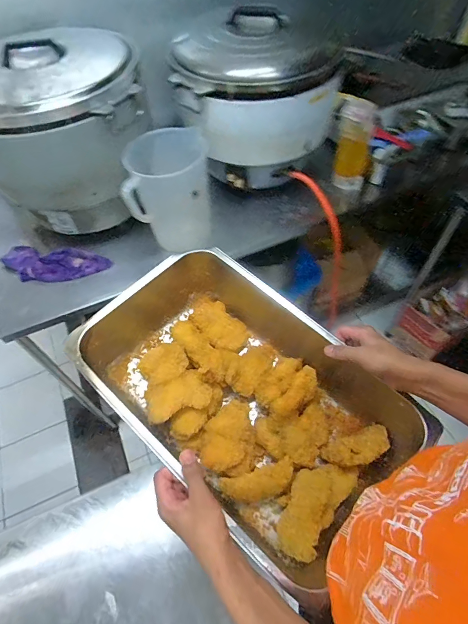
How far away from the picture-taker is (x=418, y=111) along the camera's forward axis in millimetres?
1199

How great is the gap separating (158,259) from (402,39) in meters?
1.133

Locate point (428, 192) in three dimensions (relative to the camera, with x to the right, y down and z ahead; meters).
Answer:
(0.619, -0.381, 1.173)

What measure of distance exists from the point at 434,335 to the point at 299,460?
1056 mm

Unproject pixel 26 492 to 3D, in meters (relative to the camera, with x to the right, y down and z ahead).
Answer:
(-0.823, 0.714, 1.459)

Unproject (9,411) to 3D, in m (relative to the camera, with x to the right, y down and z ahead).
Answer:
(-0.956, 0.422, 1.567)

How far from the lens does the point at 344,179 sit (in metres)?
1.153

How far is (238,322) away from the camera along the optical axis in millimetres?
761

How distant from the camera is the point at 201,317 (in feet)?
2.445

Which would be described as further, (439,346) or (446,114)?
(439,346)

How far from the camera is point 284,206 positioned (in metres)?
1.121

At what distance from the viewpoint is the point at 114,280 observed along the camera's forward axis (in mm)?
1010

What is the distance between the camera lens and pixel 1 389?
5.651ft

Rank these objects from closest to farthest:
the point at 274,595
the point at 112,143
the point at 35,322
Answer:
1. the point at 274,595
2. the point at 112,143
3. the point at 35,322

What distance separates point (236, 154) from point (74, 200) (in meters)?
0.454

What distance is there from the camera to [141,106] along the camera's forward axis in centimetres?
85.5

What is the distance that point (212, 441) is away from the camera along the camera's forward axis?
0.612 metres

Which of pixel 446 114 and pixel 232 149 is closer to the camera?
pixel 232 149

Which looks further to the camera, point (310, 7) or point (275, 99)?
point (310, 7)

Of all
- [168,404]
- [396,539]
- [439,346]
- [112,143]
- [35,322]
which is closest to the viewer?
[396,539]

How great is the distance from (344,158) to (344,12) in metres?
0.439

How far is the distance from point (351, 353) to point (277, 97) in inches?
26.29

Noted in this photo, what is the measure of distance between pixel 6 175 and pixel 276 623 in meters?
1.007
